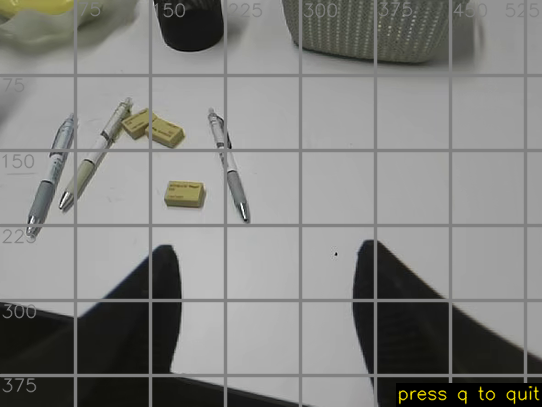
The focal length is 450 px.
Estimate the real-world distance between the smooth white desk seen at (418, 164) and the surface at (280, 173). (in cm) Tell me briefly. Roughly 12.5 cm.
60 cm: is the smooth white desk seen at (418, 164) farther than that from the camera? no
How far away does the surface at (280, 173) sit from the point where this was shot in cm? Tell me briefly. Approximately 40.5 cm.
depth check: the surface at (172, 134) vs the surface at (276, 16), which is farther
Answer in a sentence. It would be the surface at (276, 16).
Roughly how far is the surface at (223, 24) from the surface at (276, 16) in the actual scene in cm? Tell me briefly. Estimated: 6.9 cm.
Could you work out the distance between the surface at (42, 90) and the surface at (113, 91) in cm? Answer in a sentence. I get 7.6 cm.
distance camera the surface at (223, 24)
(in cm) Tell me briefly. Depth: 52.6 cm.
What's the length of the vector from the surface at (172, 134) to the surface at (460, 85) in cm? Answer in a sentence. I'd say 29.7 cm.
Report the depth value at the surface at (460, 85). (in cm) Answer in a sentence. I'd say 46.4 cm.
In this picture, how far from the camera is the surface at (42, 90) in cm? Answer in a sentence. It's roughly 48.0 cm from the lens.
